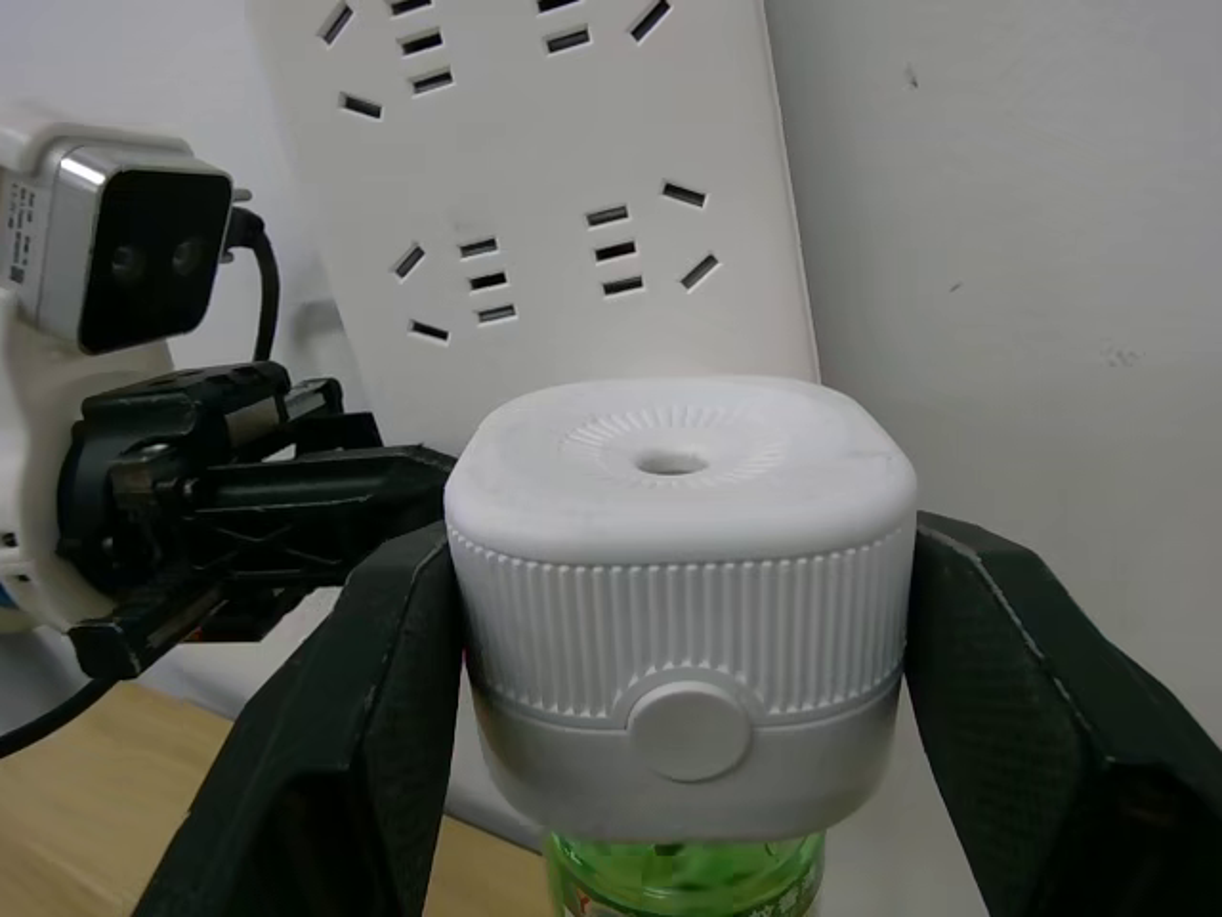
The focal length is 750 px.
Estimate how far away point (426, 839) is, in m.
0.074
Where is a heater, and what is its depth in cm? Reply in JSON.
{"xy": [682, 572], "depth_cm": 7.5}
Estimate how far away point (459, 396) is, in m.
0.144
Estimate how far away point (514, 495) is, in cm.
8.2
